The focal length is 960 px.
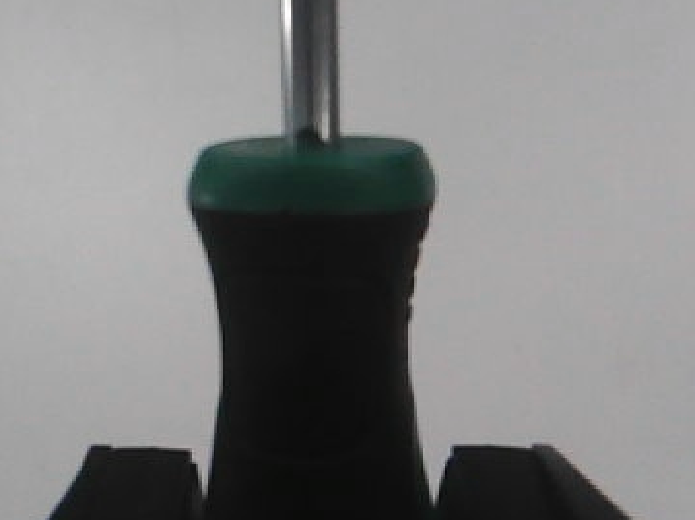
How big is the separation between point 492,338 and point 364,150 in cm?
27.3

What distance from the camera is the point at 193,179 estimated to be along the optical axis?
0.096 metres

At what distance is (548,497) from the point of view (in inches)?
3.75

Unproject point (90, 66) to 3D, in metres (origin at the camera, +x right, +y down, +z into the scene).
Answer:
(-0.112, -0.085, 0.418)

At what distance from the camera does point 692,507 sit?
0.333m

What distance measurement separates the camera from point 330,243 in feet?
0.305

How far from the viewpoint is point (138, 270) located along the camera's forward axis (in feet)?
1.266

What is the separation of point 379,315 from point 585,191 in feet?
0.956

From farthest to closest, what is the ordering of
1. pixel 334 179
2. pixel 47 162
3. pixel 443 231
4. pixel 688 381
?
1. pixel 47 162
2. pixel 443 231
3. pixel 688 381
4. pixel 334 179

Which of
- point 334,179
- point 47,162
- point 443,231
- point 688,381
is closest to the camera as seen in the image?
point 334,179

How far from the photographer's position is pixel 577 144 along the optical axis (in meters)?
0.379

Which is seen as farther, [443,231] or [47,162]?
[47,162]

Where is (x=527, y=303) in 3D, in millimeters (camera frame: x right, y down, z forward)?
(67, 16, 362)

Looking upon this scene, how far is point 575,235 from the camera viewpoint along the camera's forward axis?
0.368 meters

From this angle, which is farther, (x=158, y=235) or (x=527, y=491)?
(x=158, y=235)

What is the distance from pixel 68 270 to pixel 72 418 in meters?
0.061

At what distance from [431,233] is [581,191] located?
0.195ft

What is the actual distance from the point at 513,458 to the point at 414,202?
3.0cm

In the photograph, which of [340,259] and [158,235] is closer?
[340,259]

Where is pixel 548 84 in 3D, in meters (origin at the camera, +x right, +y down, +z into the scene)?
(0.081, -0.071, 0.389)

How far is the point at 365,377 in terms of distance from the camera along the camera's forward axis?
96 mm

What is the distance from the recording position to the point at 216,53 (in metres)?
0.413

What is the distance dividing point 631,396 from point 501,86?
5.25 inches
